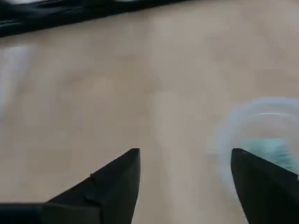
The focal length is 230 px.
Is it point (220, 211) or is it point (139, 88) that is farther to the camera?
point (139, 88)

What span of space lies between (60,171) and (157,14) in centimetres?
28.5

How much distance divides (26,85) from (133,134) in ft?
0.61

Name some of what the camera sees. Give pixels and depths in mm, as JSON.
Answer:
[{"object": "cup", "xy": [296, 156], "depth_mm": 202}]

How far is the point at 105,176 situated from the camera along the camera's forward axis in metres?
0.07

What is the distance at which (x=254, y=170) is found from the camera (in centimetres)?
8.1

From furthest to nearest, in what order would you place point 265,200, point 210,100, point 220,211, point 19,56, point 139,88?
point 19,56, point 139,88, point 210,100, point 220,211, point 265,200

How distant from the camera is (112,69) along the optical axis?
0.32 metres

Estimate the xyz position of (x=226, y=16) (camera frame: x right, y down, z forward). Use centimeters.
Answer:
(11.9, -14.7, 34.5)

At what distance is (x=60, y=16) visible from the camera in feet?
1.30

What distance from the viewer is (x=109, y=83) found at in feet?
0.99

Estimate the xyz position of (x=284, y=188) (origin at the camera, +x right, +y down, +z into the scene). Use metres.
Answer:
(0.040, 0.023, 0.064)

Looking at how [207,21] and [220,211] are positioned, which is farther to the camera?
[207,21]

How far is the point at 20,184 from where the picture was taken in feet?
0.78

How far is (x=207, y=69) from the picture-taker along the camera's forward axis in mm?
287

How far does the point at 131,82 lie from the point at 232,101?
0.13 m

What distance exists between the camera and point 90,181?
0.235 feet

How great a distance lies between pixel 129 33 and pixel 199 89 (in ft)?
0.53
